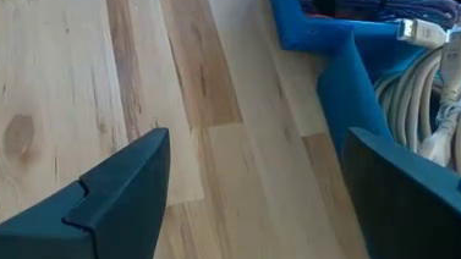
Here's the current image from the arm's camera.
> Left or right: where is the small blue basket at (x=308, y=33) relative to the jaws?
Right
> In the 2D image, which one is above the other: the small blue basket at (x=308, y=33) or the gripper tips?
The small blue basket at (x=308, y=33)
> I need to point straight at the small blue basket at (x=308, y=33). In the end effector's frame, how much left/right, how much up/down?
5.6 centimetres right and 2.8 centimetres down
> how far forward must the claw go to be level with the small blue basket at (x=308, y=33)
Around 21.8 centimetres
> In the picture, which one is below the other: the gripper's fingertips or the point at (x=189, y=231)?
The point at (x=189, y=231)
